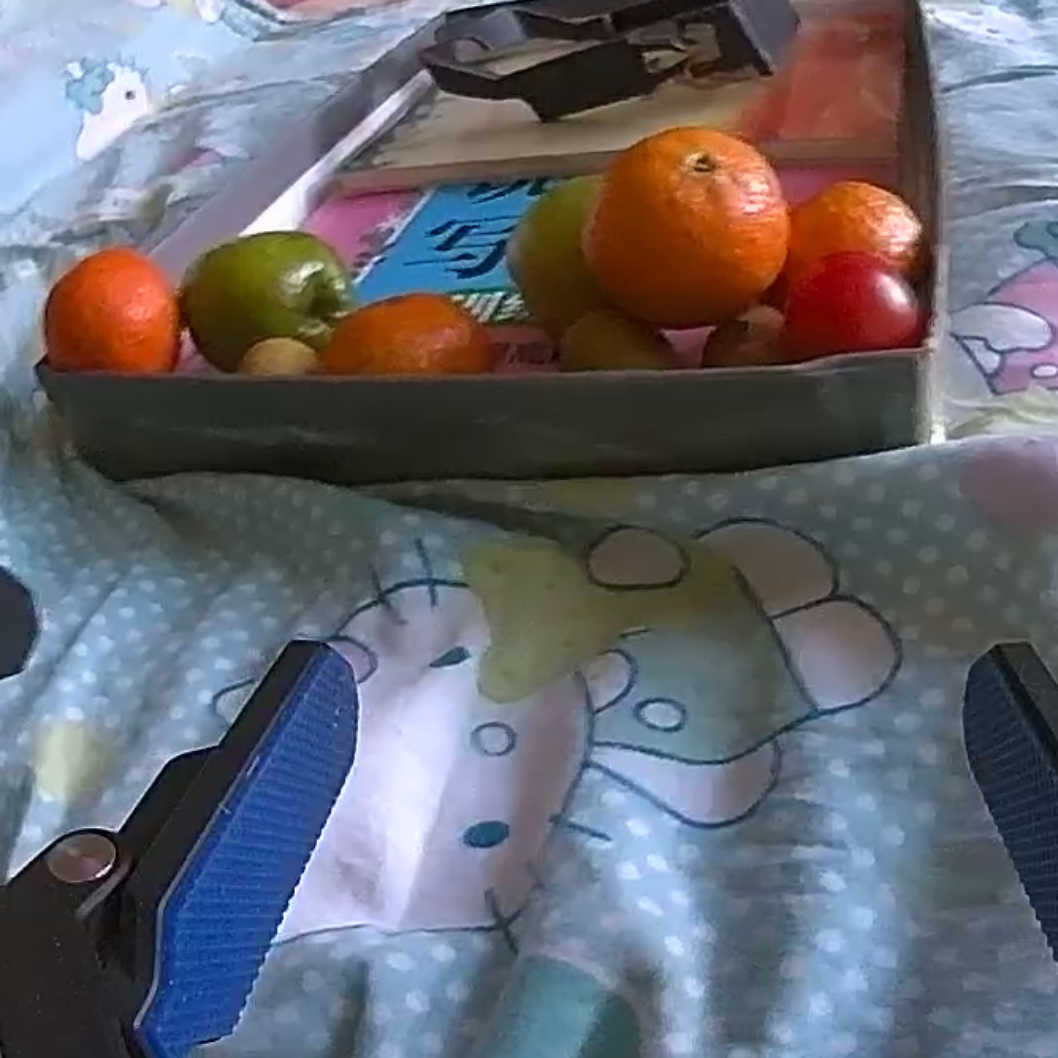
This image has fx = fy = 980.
Question: Going by the picture, should the red fruit at x=841, y=303 be shifted right or left to make it less off-centre?
Answer: left

Question: Is the left half of the image free of the red fruit at x=841, y=303?
Answer: yes

